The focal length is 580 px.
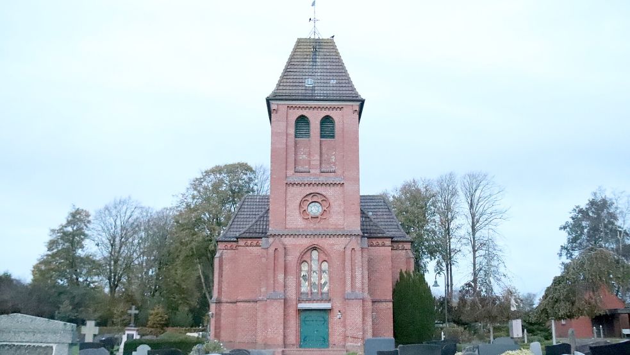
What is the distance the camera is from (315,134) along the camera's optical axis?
31.3m

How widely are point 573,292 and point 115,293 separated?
3758 centimetres

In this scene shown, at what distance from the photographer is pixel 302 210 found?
30.5 m

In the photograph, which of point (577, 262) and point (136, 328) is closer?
point (577, 262)

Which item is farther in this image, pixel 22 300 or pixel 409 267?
pixel 22 300

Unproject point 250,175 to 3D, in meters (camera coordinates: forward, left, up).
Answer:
(51.97, 5.77, 0.17)

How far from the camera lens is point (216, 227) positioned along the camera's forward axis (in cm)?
4772

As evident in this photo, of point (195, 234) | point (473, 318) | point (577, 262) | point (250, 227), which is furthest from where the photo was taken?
point (195, 234)

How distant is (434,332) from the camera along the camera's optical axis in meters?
32.9

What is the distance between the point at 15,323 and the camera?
759 cm

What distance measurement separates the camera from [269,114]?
33.4m

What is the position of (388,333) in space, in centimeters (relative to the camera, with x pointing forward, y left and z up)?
(3056, -387, -825)

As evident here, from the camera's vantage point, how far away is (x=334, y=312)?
29.2 m

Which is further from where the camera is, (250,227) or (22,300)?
(22,300)

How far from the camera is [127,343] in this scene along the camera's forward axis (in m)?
32.4

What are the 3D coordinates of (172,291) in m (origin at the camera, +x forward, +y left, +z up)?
(50.69, 12.50, -9.97)

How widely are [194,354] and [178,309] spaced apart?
2877 centimetres

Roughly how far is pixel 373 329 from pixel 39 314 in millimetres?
26599

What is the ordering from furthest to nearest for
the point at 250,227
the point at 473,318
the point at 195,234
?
1. the point at 195,234
2. the point at 473,318
3. the point at 250,227

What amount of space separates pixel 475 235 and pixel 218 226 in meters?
21.4

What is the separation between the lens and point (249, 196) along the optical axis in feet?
123

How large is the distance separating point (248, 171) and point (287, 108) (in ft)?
69.2

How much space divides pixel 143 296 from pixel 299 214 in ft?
84.0
